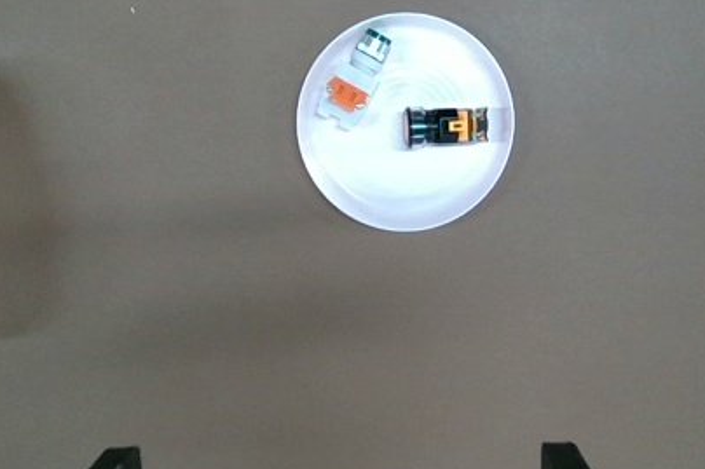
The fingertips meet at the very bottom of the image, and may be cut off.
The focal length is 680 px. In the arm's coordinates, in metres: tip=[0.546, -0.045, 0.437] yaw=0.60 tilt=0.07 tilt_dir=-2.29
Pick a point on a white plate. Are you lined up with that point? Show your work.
White plate: pixel (391, 187)
Going straight down, the gripper lands at: (401, 214)
Error right in the image ≈ -0.008 m
Error up in the image ≈ 0.022 m
Image right, in the arm's axes = (cos(yaw), sin(yaw)) = (cos(0.60), sin(0.60)) = (0.825, 0.565)
Image up, in the arm's axes = (-sin(yaw), cos(yaw)) = (-0.565, 0.825)
Move = error right × image right + error up × image up = -0.008 × (0.825, 0.565) + 0.022 × (-0.565, 0.825) = (-0.019, 0.014) m
Target = tip + move = (0.546, -0.045) + (-0.019, 0.014) = (0.527, -0.031) m
Distance to move = √((-0.019)² + 0.014²) = 0.024 m
Lined up (within 0.02 m)? 0.024 ≥ 0.02, so no
